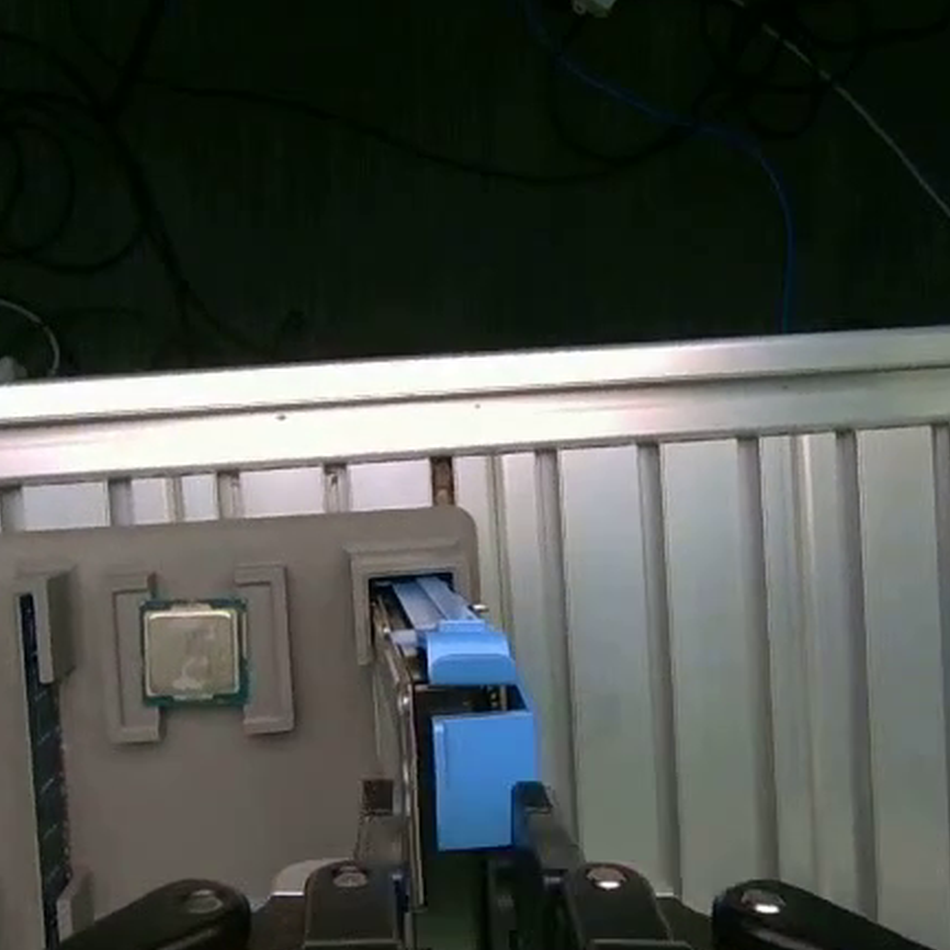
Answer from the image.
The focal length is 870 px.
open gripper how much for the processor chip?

35 millimeters

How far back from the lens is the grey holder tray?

308 millimeters

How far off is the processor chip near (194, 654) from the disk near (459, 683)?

156 millimeters

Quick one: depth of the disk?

172 millimeters

